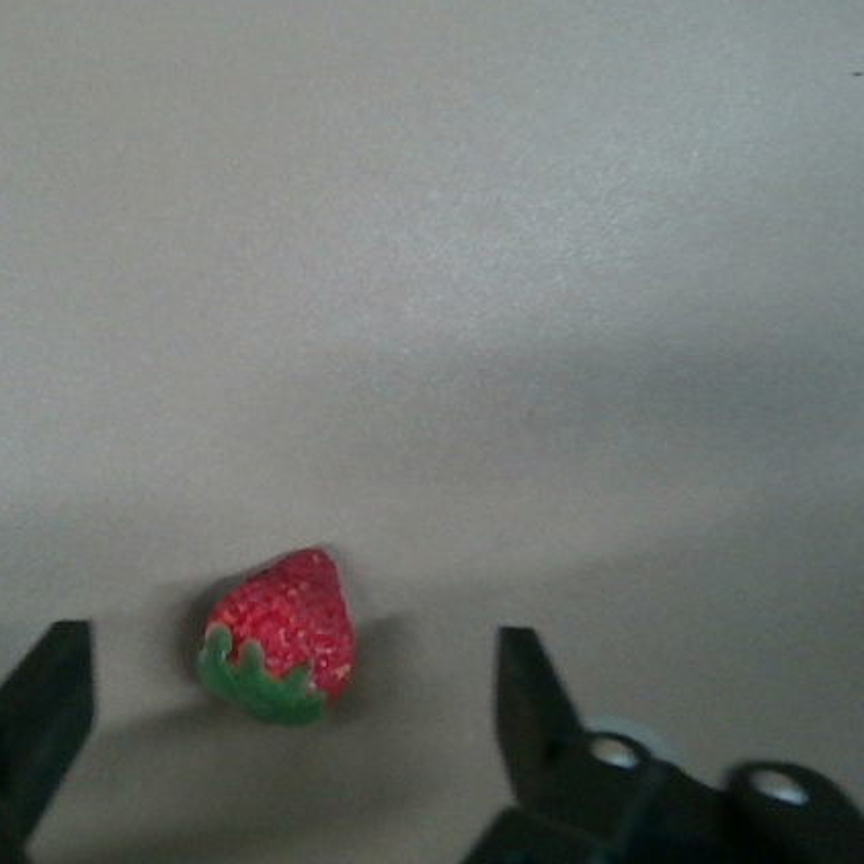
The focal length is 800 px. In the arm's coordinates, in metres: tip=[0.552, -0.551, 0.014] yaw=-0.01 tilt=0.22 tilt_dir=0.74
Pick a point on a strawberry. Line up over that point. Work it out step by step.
Strawberry: at (278, 649)
Spot straight below the gripper: (295, 681)
Offset right in the image ≈ -0.004 m
Offset up in the image ≈ 0.007 m
Image right, in the arm's axes = (cos(yaw), sin(yaw)) = (cos(-0.01), sin(-0.01)) = (1.000, -0.010)
Image up, in the arm's axes = (-sin(yaw), cos(yaw)) = (0.010, 1.000)
Move = offset right × image right + offset up × image up = -0.004 × (1.000, -0.010) + 0.007 × (0.010, 1.000) = (-0.004, 0.007) m
Target = tip + move = (0.552, -0.551) + (-0.004, 0.007) = (0.548, -0.544) m
Distance to move = √((-0.004)² + 0.007²) = 0.008 m
Lined up before the move (within 0.02 m)? 0.008 < 0.02, so yes
